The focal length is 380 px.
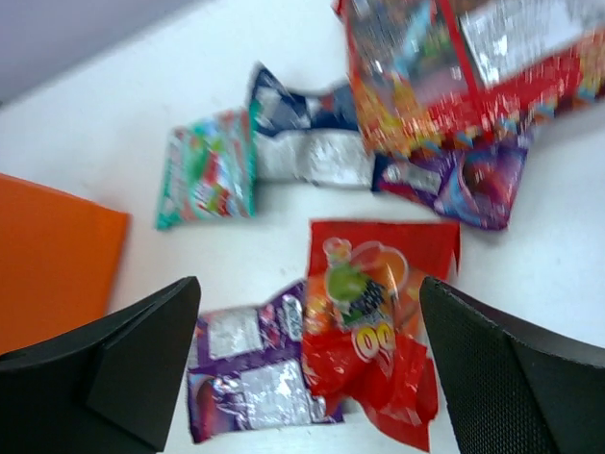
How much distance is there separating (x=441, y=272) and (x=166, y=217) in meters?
0.34

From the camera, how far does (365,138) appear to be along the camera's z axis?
1.116ft

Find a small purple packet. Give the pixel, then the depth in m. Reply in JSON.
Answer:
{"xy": [466, 178], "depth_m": 0.328}

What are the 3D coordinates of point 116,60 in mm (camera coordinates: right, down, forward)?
(-313, -281, 641)

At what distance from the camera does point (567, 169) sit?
0.32 metres

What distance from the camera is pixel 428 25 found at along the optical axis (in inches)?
13.22

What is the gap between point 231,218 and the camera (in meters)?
0.46

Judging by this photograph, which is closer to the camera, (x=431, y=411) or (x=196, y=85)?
(x=431, y=411)

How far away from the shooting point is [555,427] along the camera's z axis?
6.6cm

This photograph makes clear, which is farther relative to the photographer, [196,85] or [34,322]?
[196,85]

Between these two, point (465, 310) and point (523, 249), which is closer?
point (465, 310)

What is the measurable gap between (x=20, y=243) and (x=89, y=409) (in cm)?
41.3

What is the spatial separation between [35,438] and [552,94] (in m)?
0.35

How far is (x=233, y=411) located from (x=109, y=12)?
0.64 m

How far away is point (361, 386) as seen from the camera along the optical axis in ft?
1.02

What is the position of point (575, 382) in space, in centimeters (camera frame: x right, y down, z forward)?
(4.5, 2.6, 6.0)

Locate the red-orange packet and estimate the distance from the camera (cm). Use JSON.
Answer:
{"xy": [375, 332], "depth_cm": 30.4}

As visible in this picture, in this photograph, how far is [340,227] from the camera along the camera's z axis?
12.78 inches

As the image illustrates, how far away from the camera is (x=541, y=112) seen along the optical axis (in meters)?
0.28
